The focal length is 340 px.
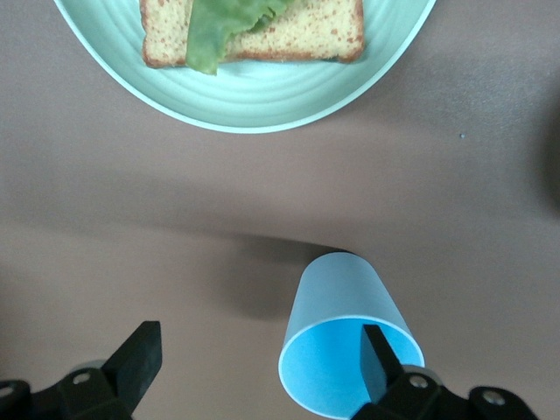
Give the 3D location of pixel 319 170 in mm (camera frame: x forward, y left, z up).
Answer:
(222, -24, 28)

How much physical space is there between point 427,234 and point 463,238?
0.026 metres

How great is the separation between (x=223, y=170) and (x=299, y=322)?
0.109 metres

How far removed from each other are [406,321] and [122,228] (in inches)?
9.02

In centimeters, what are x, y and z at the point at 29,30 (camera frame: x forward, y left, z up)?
(19.5, 14.7, 10.6)

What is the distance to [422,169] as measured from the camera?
8.62 inches

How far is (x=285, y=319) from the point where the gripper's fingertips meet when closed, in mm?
112

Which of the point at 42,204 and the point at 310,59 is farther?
the point at 42,204

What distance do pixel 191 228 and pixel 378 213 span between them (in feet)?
0.434

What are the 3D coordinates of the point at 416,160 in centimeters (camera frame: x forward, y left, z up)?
(21.7, -8.5, 3.4)

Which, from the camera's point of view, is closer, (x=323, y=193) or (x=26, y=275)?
(x=323, y=193)

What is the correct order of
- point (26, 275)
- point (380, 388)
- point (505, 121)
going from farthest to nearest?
point (26, 275) → point (505, 121) → point (380, 388)

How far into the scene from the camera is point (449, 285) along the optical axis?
9.99 inches

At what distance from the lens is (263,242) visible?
24.5 centimetres

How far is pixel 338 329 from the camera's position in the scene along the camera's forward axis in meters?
0.252

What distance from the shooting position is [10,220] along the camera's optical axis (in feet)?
0.811

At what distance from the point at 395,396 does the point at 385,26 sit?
0.556ft

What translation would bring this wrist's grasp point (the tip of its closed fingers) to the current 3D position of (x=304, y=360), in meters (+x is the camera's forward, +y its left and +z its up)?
(0.049, -0.024, -0.031)

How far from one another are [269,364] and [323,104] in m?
0.223

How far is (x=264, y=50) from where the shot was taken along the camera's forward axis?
173 millimetres

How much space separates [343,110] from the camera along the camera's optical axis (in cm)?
20.6

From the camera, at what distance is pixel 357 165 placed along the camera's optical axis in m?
0.220

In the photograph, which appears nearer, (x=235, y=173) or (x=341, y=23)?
(x=341, y=23)

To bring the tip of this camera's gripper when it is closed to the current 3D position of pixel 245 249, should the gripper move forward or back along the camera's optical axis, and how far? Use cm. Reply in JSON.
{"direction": "forward", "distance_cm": 8.4}

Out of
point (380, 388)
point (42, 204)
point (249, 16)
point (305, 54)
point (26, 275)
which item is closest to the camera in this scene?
point (380, 388)

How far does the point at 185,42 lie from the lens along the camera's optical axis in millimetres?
171

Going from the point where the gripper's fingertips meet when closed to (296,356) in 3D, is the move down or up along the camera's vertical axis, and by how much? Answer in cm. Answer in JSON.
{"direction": "down", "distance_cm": 2.5}
